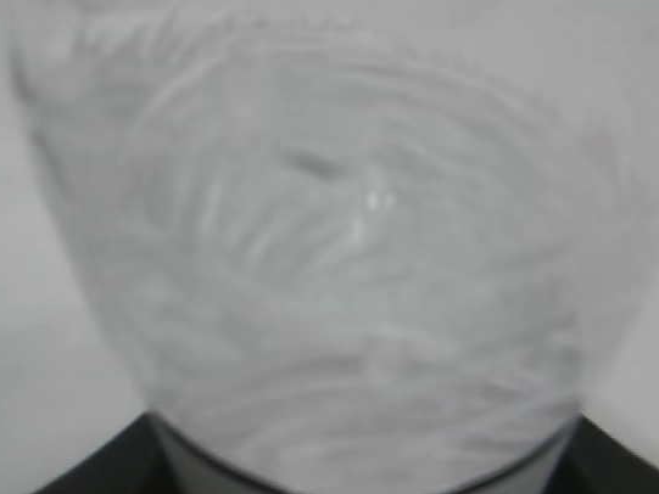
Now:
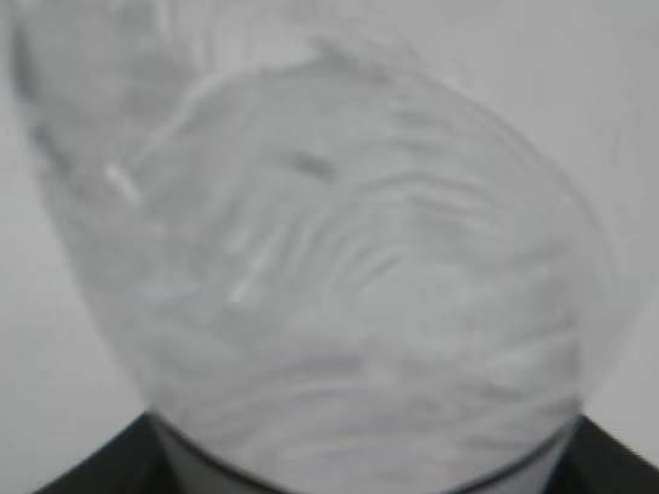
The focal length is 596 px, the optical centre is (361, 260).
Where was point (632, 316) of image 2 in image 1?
[619, 181]
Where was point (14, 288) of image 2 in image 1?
[22, 288]
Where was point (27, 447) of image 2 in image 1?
[66, 422]
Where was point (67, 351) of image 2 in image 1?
[85, 333]
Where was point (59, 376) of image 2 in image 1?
[82, 357]
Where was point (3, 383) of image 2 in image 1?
[30, 372]
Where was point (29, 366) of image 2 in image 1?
[52, 353]
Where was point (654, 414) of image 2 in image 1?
out of view
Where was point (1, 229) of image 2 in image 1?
out of view
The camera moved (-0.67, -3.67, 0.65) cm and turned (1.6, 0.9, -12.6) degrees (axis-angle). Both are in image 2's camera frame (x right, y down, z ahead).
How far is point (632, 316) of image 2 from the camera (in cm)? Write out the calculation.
Match in image 1: (619, 181)
Lens distortion: small
Corrected for the turn = (619, 181) rotated by (-1.6, -0.9, 12.6) degrees = (617, 255)
Disparity in y = 255 - 316 = -61 px
Pixels from centre = 255 - 260 = -5 px
Depth = (focal length × move down - pixels from centre × move ahead) / disparity = (596 × (-3.67) - (-5) × 0.65) / (-61) = (-2187.32 - (-3.25)) / (-61) = -2184.07 / (-61) = 35.8 cm
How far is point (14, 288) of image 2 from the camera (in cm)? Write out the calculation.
Match in image 1: (22, 288)
Lens distortion: small
Corrected for the turn = (22, 288) rotated by (-1.6, -0.9, 12.6) degrees = (10, 229)
Disparity in y = 229 - 288 = -59 px
Pixels from centre = 229 - 260 = -31 px
Depth = (focal length × move down - pixels from centre × move ahead) / disparity = (596 × (-3.67) - (-31) × 0.65) / (-59) = (-2187.32 - (-20.15)) / (-59) = -2167.17 / (-59) = 36.7 cm
